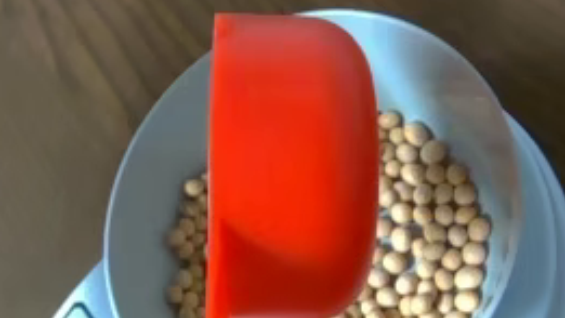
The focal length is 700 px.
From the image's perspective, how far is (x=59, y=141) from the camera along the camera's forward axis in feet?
1.149

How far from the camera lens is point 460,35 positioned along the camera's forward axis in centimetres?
28.1

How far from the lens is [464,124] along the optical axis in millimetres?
200

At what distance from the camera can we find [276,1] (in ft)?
1.062

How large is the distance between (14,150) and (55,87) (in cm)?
4.0

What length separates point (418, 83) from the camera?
0.204m

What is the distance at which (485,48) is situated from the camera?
0.275 metres

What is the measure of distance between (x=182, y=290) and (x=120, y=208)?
0.033 meters

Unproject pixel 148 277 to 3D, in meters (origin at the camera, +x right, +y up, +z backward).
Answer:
(-0.042, -0.037, -0.216)

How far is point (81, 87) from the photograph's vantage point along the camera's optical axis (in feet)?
1.171

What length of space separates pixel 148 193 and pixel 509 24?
14.9cm

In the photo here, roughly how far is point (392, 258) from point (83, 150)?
0.189m

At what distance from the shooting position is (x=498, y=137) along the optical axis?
177 millimetres

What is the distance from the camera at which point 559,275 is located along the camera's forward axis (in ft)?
0.687

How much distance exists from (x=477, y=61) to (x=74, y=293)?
18.5 cm

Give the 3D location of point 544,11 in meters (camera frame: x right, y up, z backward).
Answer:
(0.094, 0.053, -0.272)

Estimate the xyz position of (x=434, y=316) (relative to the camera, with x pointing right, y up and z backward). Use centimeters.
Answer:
(4.3, -4.5, -20.2)
